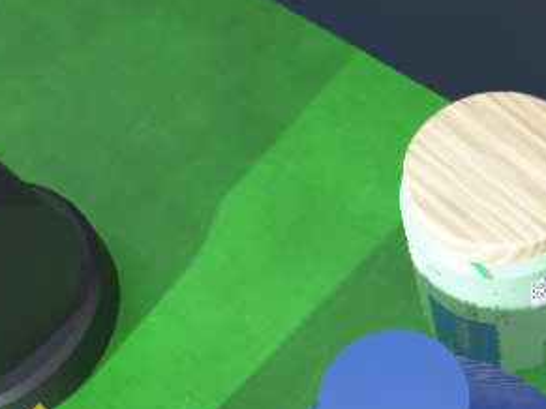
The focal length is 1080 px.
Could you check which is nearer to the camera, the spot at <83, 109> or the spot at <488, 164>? the spot at <488, 164>
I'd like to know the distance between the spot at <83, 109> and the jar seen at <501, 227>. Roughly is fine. 329 mm
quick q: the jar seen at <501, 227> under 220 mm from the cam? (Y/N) N
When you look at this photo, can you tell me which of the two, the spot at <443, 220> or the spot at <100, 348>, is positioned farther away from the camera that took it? the spot at <100, 348>
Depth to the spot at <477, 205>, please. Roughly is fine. 442 mm
